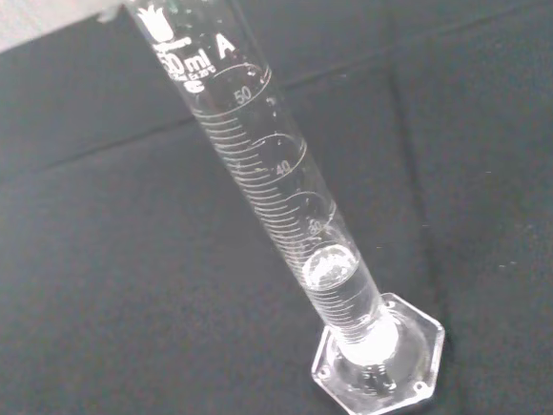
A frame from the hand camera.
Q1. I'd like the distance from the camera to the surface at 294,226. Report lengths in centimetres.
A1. 19.5

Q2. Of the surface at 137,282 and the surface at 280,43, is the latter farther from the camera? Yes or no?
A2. yes

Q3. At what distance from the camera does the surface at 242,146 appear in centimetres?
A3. 17.0

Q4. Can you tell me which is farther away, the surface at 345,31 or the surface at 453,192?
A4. surface at 345,31

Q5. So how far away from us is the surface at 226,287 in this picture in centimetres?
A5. 33.7

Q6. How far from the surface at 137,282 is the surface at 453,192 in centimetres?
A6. 20.1

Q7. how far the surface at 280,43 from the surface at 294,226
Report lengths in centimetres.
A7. 36.0

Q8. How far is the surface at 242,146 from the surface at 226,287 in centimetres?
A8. 18.0

